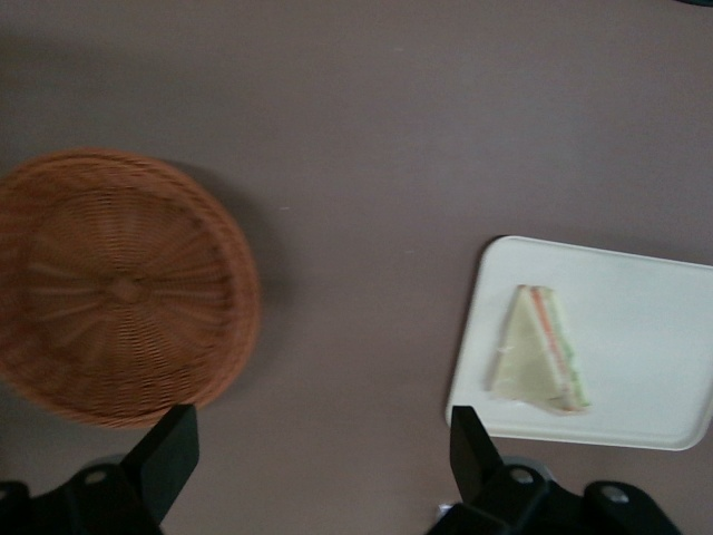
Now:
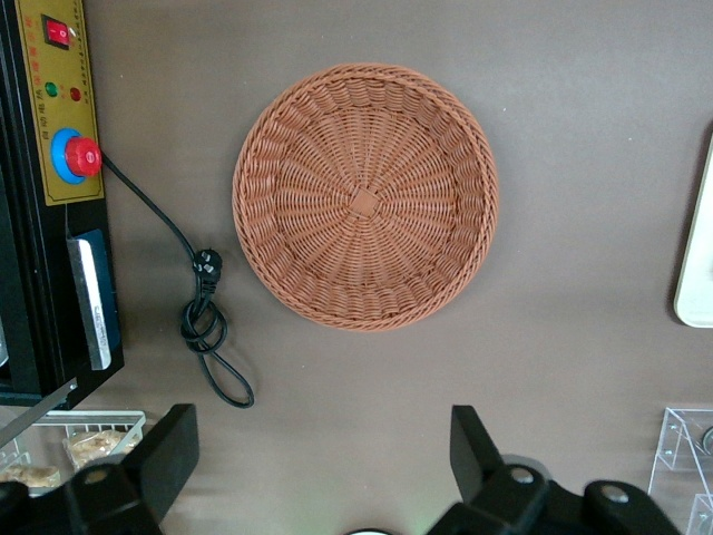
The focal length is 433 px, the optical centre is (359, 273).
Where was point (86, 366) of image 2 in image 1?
out of view
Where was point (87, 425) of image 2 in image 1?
out of view
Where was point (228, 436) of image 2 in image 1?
out of view
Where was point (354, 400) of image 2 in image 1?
hidden
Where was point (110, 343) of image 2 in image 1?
out of view
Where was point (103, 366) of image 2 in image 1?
out of view
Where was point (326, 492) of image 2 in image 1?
out of view
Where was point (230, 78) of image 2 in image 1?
out of view
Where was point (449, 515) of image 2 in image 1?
on the gripper
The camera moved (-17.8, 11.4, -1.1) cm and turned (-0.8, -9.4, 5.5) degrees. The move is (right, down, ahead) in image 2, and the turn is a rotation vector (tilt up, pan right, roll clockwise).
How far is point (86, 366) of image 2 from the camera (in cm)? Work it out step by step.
Match in image 1: out of view, so can't triangulate
Depth by eye ≈ 50.6 cm
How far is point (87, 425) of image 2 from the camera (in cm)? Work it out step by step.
Match in image 1: out of view, so can't triangulate
Depth by eye ≈ 60.4 cm
